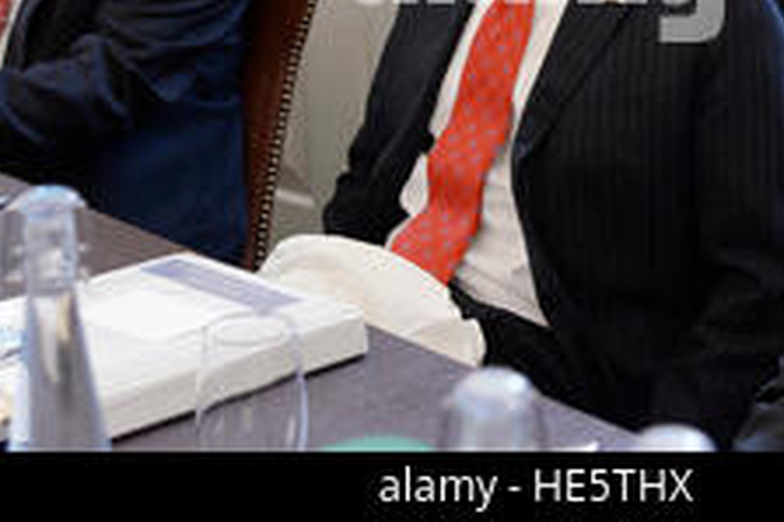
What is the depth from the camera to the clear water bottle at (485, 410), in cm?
114.6
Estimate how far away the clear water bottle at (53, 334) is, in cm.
139.1
